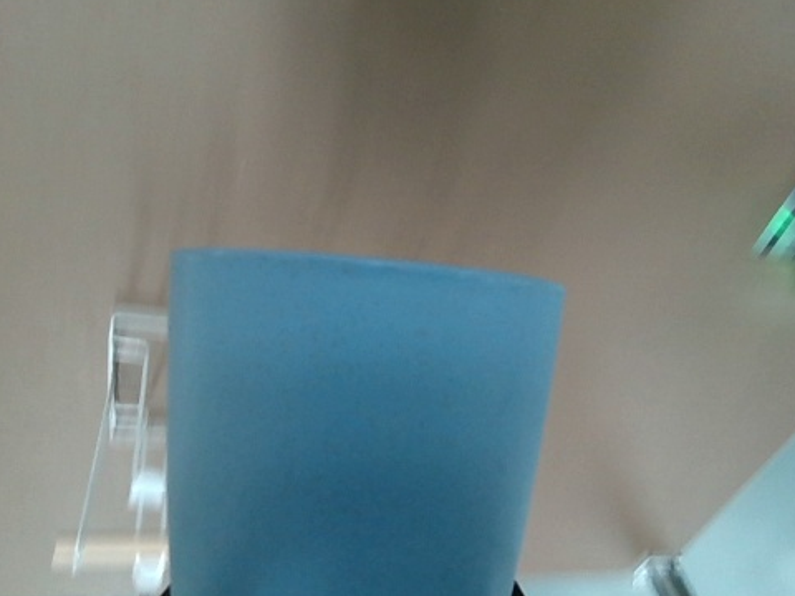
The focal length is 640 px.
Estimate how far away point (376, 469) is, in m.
0.095
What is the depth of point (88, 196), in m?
0.433
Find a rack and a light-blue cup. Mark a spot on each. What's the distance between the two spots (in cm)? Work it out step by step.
Rack: pixel (149, 489), depth ≈ 40.7 cm
Light-blue cup: pixel (365, 504), depth ≈ 9.7 cm
Gap across the image ≈ 15.9 cm
Depth gap = 40.7 - 9.7 = 31.0 cm
Total distance = sqrt(gap across the image^2 + depth gap^2) = sqrt(15.9^2 + 31.0^2) = 34.8 cm
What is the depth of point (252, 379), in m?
0.093
